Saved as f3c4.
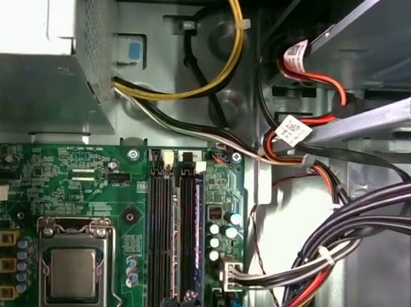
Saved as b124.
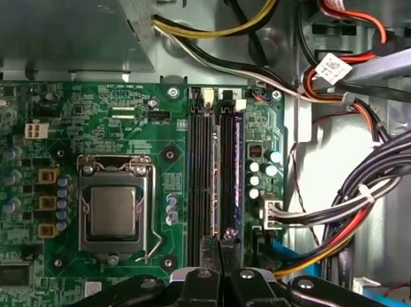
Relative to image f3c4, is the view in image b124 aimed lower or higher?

lower

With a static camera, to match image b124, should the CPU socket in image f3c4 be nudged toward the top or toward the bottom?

toward the top

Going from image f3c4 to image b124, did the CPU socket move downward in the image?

no

